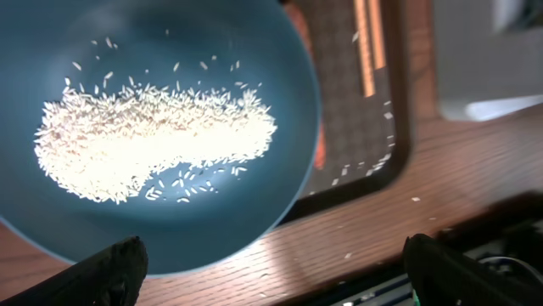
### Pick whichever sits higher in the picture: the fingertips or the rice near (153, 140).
In the picture, the rice near (153, 140) appears higher than the fingertips.

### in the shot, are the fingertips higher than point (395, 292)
Yes.

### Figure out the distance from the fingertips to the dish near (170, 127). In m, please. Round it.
Close to 0.14 metres.

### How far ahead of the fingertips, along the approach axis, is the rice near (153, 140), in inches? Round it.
Close to 5 inches.

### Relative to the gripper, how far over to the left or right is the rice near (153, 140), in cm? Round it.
I'd say 9 centimetres left.

